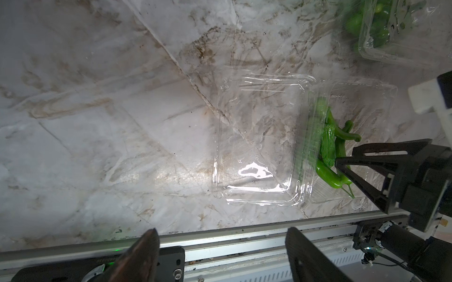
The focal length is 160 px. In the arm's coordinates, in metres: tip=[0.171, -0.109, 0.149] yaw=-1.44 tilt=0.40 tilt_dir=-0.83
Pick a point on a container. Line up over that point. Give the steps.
Container: at (270, 121)
Spot straight below the gripper: (191, 159)
Offset right in the image ~ 0.126 m
Offset up in the image ~ 0.045 m
Image right, in the arm's axes = (cos(yaw), sin(yaw)) = (cos(-1.44), sin(-1.44)) = (0.130, -0.991)
Image up, in the arm's axes = (-sin(yaw), cos(yaw)) = (0.991, 0.130)
Move = offset right * image right + offset up * image up = 0.126 * (0.130, -0.991) + 0.045 * (0.991, 0.130) = (0.061, -0.119) m
New position = tip + move = (0.171, -0.109) + (0.061, -0.119) = (0.232, -0.228) m
Distance to move = sqrt(0.061**2 + (-0.119)**2) = 0.134 m
Lined up before moving (within 0.02 m)? 0.134 >= 0.02, so no
